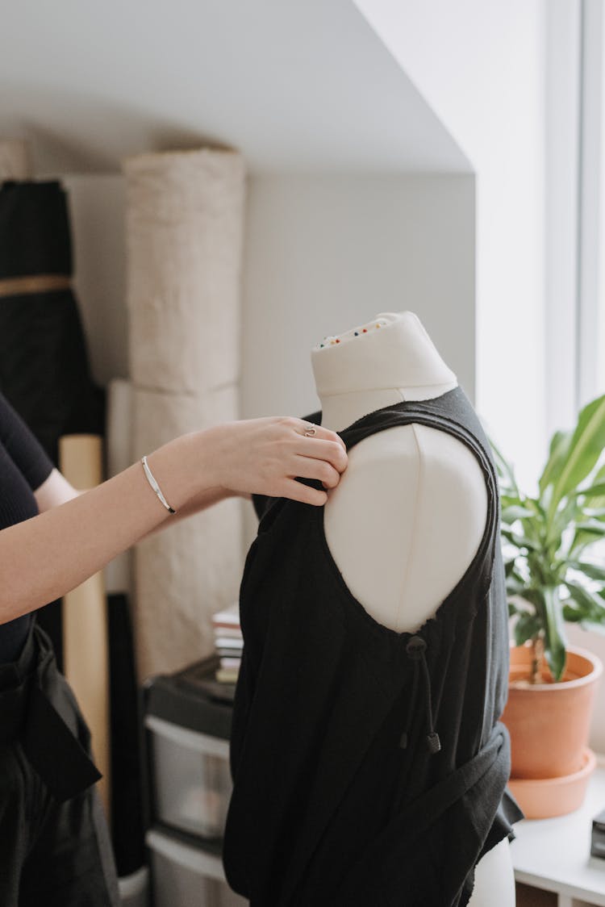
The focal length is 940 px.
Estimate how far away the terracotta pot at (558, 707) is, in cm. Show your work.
Edge pixels: (530, 647), (530, 780)
Actual size ~ 22.5 cm
Apparent size = 780 - 647 = 133 px
Distance = focal length * actual size / apparent size = 940 * 22.5 / 133 = 159.0 cm
